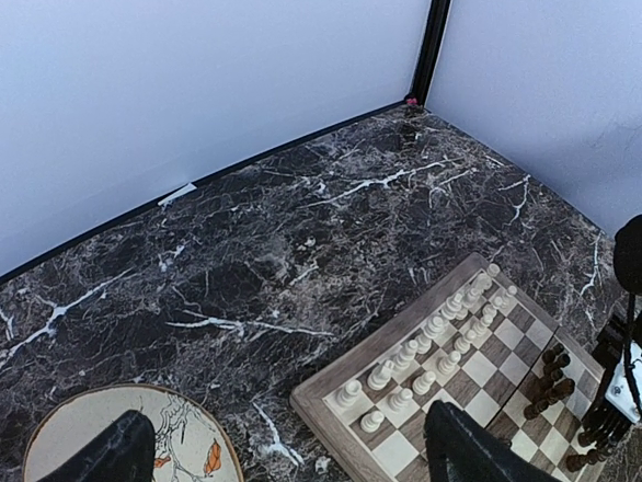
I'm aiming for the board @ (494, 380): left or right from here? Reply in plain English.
Relative to the gripper, the board is on the right.

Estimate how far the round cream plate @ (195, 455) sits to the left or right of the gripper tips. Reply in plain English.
Measured left/right from the fingertips, the round cream plate sits 7.5 centimetres left.

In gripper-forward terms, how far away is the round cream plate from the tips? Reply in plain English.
In the gripper's forward direction, the gap from the tips to the round cream plate measures 10.9 centimetres.

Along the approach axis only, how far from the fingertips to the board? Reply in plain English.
Along where the gripper points, the separation between its tips and the board is 16.0 centimetres.

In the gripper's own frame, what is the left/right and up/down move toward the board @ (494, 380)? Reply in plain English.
In the end effector's frame, pointing the fingers straight at the board @ (494, 380) calls for a shift of 20.4 centimetres right and 17.0 centimetres down.

